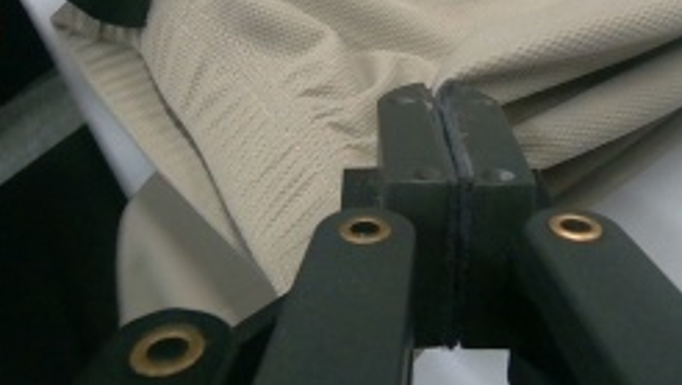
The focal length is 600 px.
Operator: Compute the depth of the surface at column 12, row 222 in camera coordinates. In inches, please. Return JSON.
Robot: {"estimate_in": 13.5}
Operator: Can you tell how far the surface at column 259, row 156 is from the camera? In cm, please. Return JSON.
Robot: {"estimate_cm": 12.3}
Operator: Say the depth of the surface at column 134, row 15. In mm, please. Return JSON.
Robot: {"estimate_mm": 151}
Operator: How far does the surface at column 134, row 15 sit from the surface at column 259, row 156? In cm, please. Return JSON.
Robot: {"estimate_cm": 5.8}
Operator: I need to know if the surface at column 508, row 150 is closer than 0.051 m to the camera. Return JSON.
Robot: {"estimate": false}
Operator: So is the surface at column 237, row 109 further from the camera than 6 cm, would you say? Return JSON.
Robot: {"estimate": true}
